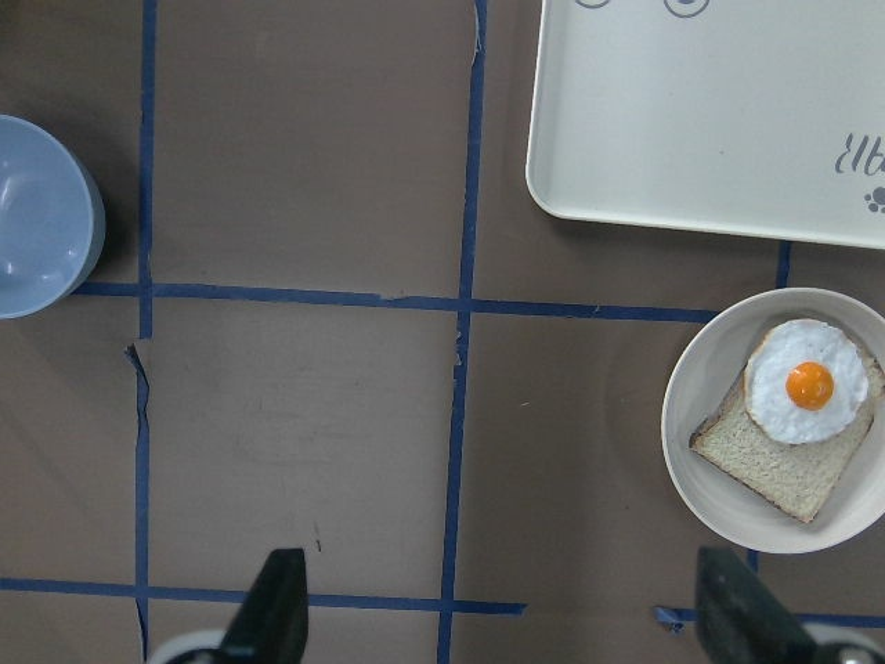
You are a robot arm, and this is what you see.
the fried egg lateral side vs the fingertips = right
claw tip to the bread distance (cm) = 40.8
the plate near <711, 363> left-right relation to gripper = right
the plate near <711, 363> along-axis offset from the fingertips (cm) = 33.0
fingertip approach offset of the fried egg (cm) = 30.4
